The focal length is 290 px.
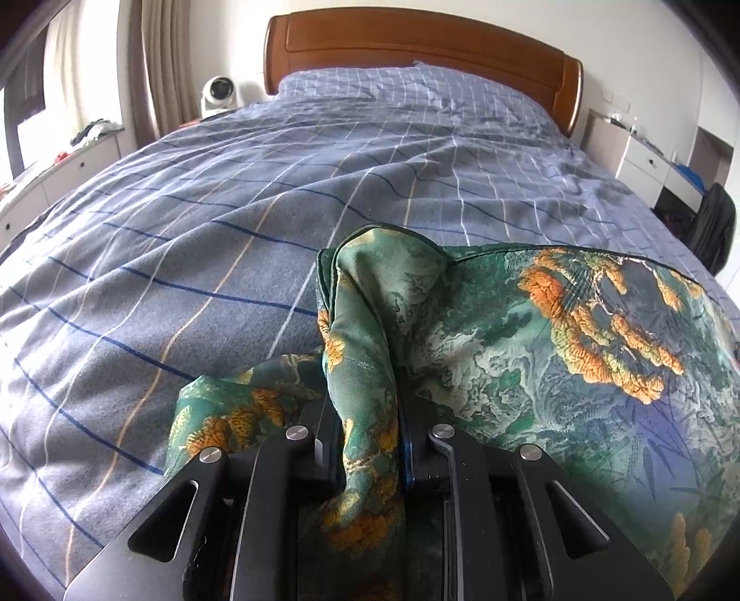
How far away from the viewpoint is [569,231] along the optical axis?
0.279 metres

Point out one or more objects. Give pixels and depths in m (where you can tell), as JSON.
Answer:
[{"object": "curtain", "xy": [157, 70]}, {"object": "blue checked bedcover", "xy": [208, 222], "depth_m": 0.184}, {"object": "white fan", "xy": [216, 93], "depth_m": 1.231}, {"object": "large green garment", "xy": [532, 352], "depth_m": 0.104}]

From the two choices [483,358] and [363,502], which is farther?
[483,358]

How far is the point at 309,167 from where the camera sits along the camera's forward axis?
283 millimetres

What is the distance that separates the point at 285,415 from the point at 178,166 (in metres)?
0.392

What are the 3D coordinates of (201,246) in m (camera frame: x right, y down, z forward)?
(-0.113, -0.041, 0.168)

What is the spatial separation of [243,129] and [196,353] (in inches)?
21.84

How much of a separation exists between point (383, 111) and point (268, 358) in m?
0.882

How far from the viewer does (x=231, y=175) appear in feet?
0.851

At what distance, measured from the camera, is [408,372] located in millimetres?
115

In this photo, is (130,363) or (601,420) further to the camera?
(130,363)

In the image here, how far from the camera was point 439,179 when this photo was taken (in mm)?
305

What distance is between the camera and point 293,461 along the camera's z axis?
67 millimetres

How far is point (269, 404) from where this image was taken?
0.096 metres

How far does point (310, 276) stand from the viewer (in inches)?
6.37

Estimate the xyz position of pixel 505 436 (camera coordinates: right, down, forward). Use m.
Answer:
(0.053, 0.050, 0.093)

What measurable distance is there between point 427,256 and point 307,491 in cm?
10.1

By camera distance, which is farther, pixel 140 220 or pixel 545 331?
pixel 140 220
